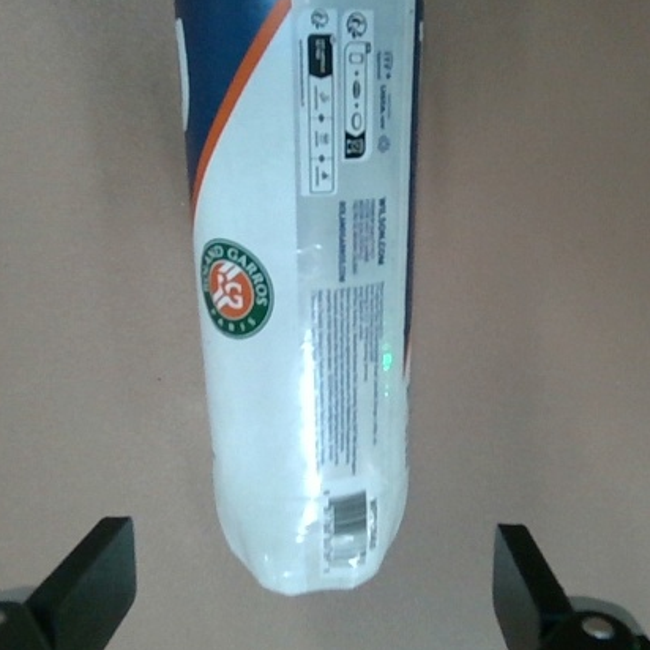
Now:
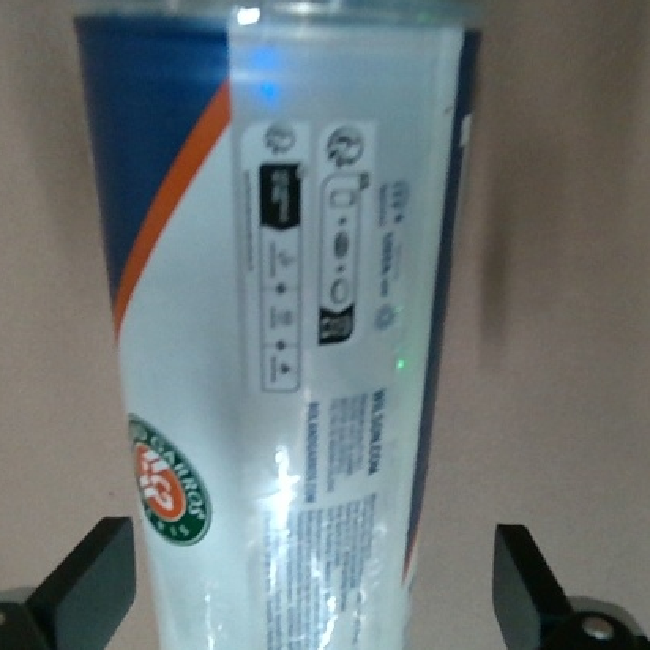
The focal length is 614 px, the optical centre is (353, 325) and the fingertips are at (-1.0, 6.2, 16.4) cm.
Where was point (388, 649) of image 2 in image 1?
[397, 434]
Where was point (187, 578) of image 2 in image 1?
[252, 364]
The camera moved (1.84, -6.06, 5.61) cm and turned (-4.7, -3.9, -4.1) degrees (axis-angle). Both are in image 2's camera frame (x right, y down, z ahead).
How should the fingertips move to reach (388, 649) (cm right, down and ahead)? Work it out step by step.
Match in image 1: (397, 434)
Lens distortion: small
With the camera's turn undone = (397, 434) rotated by (4.7, 3.9, 4.1) degrees = (432, 388)
Parallax in y = 388 - 649 = -261 px
Pixels from centre = 388 - 325 = 63 px
Depth = (focal length · move down - pixels from centre · move ahead) / parallax = (614 · (-6.06) - 63 · 5.61) / (-261) = (-3720.84 - 353.43) / (-261) = -4074.27 / (-261) = 15.6 cm
Right of the camera = (x - centre x) · depth / focal length = (388 - 353) · 15.6 / 614 = 0.9 cm
Down from the camera = (y - centre y) · depth / focal length = (649 - 325) · 15.6 / 614 = 8.2 cm
From the fingertips = (right, down, depth) - fingertips = (0.9, 8.2, 15.6) - (-1.0, 6.2, 16.4) = (1.9, 2.0, -0.8) cm
Is that point where the fingertips would close? no
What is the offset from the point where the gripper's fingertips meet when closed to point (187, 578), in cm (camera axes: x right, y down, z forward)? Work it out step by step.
Match in image 1: (252, 364)
Lens distortion: small
With the camera's turn undone = (252, 364) rotated by (4.7, 3.9, 4.1) degrees = (294, 308)
Parallax in y = 308 - 578 = -270 px
Pixels from centre = 308 - 325 = -17 px
Depth = (focal length · move down - pixels from centre · move ahead) / parallax = (614 · (-6.06) - (-17) · 5.61) / (-270) = (-3720.84 - (-95.37)) / (-270) = -3625.47 / (-270) = 13.4 cm
Right of the camera = (x - centre x) · depth / focal length = (187 - 353) · 13.4 / 614 = -3.6 cm
Down from the camera = (y - centre y) · depth / focal length = (578 - 325) · 13.4 / 614 = 5.5 cm
From the fingertips = (right, down, depth) - fingertips = (-3.6, 5.5, 13.4) - (-1.0, 6.2, 16.4) = (-2.6, -0.7, -3.0) cm
Is that point where the fingertips would close? maybe
